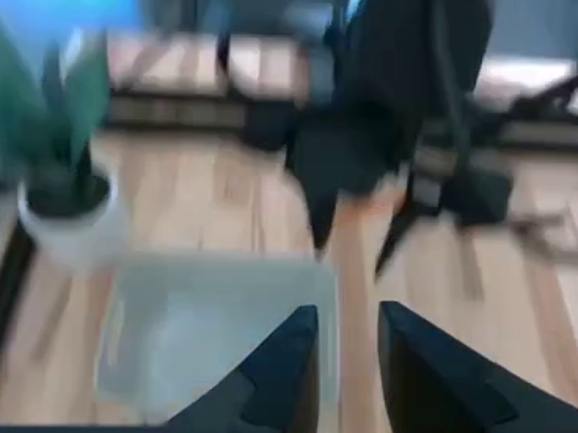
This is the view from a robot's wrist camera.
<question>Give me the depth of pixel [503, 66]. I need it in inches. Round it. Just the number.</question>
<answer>30</answer>
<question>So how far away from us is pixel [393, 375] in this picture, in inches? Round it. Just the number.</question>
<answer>4</answer>
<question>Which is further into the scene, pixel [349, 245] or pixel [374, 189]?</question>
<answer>pixel [349, 245]</answer>
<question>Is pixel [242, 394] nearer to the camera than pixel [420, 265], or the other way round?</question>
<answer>pixel [242, 394]</answer>
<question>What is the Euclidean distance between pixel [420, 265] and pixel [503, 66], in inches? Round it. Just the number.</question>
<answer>15</answer>
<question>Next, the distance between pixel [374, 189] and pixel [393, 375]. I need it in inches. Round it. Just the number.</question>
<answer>8</answer>
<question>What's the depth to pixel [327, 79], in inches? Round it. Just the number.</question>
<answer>28</answer>
